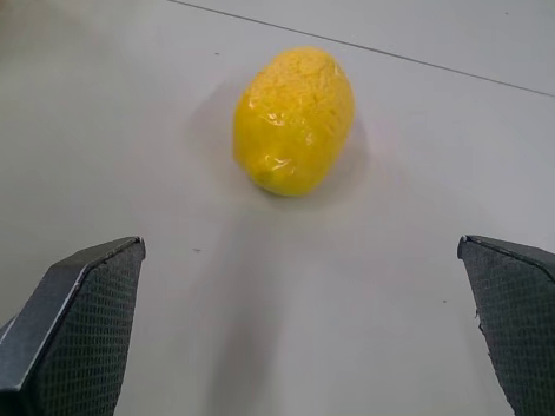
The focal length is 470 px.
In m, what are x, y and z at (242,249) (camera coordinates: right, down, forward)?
(-0.014, 0.016, 0.182)

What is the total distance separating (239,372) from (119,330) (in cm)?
7.0

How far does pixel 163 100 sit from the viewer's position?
23.3 centimetres

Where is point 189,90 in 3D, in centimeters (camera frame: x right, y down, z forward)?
(-4.6, -6.1, 24.3)

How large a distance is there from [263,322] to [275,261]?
2.8 centimetres

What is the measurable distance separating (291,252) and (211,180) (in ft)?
0.16

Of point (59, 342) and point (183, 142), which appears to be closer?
point (59, 342)

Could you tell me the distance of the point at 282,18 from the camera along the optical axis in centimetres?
30.1

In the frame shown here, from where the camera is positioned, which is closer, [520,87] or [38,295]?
[38,295]

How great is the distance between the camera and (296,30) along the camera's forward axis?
0.978 feet

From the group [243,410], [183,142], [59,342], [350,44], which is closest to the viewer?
[59,342]

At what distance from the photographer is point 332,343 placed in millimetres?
159

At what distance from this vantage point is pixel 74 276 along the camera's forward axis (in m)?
0.07

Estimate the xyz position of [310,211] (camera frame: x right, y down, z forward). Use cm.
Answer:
(1.4, 0.2, 20.3)

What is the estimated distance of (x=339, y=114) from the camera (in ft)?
0.65

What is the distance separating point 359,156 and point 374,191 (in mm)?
23

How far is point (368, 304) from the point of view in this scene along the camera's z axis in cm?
17.3

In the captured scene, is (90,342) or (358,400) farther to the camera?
(358,400)

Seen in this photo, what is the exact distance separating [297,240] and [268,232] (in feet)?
0.04

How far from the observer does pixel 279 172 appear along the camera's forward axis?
0.602 ft

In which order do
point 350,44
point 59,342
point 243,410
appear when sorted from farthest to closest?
point 350,44 > point 243,410 > point 59,342

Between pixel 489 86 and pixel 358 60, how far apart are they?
91mm

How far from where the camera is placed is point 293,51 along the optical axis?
0.21 metres
